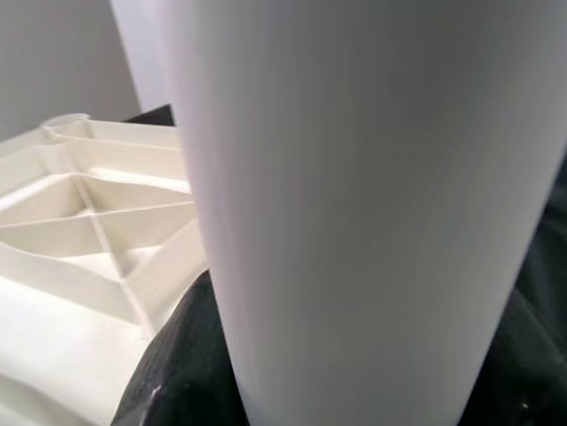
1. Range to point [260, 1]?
39 millimeters.
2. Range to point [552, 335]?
60 millimeters.
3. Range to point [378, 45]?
38 millimeters.
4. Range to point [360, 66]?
39 millimeters.
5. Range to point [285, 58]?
40 millimeters.
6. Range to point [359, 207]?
45 millimeters.
